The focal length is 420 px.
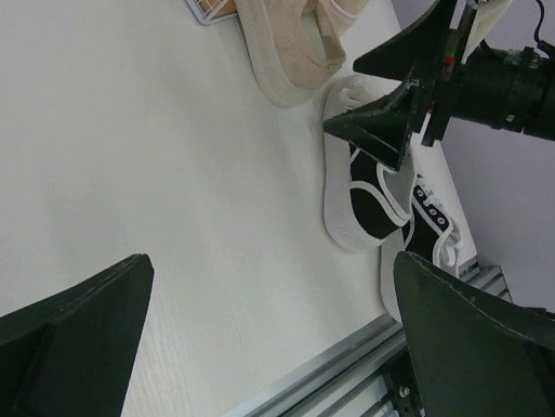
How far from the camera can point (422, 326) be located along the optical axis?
121mm

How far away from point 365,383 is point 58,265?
34.6cm

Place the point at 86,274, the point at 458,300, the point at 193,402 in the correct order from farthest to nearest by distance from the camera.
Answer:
the point at 193,402 → the point at 86,274 → the point at 458,300

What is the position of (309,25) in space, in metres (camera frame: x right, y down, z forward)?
(0.035, -0.200, 0.462)

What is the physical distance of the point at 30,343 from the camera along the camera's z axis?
0.247ft

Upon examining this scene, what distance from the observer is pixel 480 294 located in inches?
4.06

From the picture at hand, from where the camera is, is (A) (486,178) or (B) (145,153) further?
(A) (486,178)

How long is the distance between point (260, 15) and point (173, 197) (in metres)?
0.23

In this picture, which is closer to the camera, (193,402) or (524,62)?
(524,62)

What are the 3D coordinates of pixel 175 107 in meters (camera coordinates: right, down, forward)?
(-0.095, -0.094, 0.394)

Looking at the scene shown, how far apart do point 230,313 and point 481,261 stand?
0.59 m

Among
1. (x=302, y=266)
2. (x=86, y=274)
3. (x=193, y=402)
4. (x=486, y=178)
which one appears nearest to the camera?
(x=86, y=274)

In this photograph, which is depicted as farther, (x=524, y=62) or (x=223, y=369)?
(x=223, y=369)

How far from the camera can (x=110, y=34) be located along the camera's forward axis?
368 millimetres

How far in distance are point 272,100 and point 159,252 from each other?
0.23 meters

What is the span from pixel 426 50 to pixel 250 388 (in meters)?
0.33

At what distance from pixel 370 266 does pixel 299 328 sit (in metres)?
0.15

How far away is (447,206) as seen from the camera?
0.71 meters

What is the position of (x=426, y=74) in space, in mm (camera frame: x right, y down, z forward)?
(102, -92, 289)

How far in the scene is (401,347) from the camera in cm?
52.5

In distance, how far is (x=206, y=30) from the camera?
445mm

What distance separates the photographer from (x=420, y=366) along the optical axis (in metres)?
0.12

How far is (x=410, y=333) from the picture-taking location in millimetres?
131
